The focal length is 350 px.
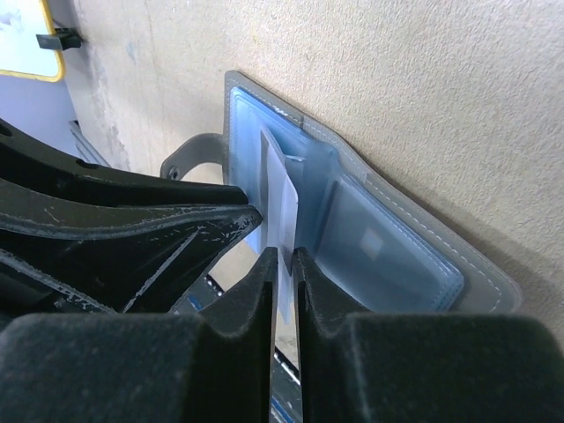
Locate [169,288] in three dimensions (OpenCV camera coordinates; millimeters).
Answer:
(-57, 35, 167)

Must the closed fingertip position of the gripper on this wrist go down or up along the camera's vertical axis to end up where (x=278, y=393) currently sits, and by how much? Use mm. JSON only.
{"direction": "down", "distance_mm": 129}

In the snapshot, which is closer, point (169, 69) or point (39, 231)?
point (39, 231)

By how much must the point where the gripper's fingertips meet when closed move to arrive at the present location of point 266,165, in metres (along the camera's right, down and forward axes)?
(-0.009, -0.040, 0.016)

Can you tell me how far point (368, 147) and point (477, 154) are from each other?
1.54 inches

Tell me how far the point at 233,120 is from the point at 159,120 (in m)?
0.131

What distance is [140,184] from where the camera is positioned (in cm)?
16.0

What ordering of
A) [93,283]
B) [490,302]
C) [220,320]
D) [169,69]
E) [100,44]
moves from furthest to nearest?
[100,44] → [169,69] → [93,283] → [490,302] → [220,320]

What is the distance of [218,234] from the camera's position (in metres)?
0.171

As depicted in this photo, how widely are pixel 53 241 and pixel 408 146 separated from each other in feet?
0.419

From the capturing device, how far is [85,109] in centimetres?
49.8

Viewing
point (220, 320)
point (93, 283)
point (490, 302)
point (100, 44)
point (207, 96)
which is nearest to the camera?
point (220, 320)

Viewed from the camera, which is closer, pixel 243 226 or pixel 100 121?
pixel 243 226

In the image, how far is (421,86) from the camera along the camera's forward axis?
10.5 centimetres

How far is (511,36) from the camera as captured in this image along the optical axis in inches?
3.27

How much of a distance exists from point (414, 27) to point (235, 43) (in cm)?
9.7

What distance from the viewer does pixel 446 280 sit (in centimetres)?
11.4

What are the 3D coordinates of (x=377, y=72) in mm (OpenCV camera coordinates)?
(30, -48, 115)

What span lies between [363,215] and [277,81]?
7.2cm

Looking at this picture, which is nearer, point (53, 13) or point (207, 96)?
point (207, 96)

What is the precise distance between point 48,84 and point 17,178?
1.827 ft

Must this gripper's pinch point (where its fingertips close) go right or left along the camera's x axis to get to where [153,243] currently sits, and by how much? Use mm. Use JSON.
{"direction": "left", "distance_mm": 58}

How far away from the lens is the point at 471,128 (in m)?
0.097

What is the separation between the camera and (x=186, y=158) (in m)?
0.198

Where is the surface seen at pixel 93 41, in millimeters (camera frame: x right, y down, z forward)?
(-197, -177, 347)

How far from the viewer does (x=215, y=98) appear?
20.1cm

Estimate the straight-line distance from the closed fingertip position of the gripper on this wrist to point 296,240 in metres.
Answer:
0.017
